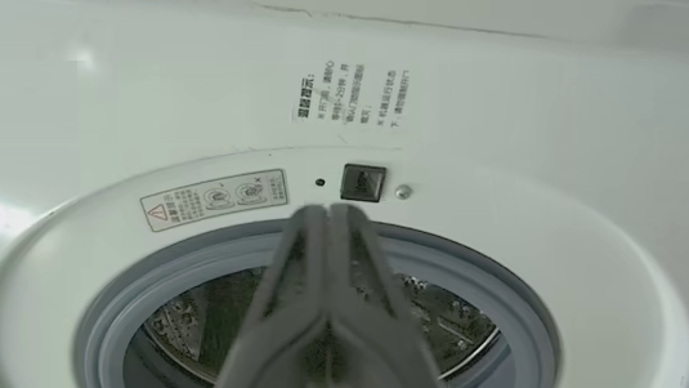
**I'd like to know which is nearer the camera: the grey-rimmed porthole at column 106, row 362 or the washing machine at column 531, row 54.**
The washing machine, it seems.

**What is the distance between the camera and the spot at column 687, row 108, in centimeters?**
28.6 centimeters.

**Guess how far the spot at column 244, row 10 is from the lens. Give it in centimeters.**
The spot at column 244, row 10 sits about 25.2 centimeters away.

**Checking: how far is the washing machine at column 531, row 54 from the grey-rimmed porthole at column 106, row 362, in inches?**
roughly 13.3 inches

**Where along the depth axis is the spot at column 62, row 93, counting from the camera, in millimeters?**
I'd estimate 271 millimeters.

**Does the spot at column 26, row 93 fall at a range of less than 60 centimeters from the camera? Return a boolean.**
True

